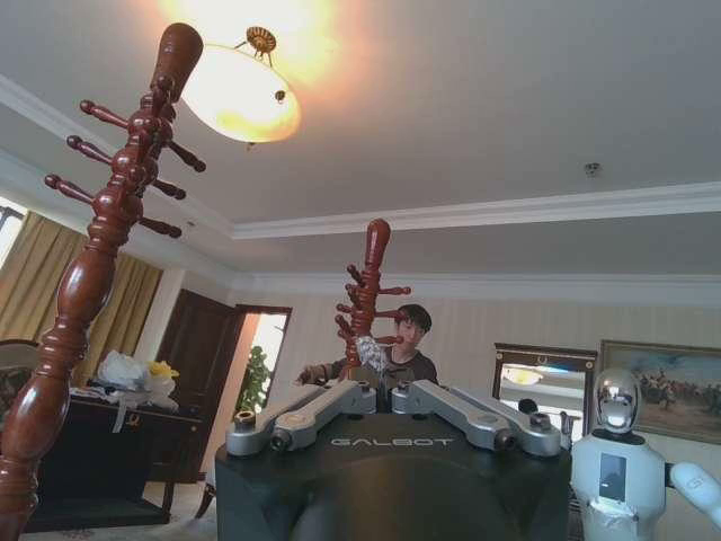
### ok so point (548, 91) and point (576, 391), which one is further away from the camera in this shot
point (576, 391)

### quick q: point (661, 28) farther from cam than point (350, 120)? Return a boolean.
false

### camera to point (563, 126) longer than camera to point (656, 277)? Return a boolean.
false

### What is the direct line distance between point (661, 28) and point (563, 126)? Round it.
roughly 0.6 meters

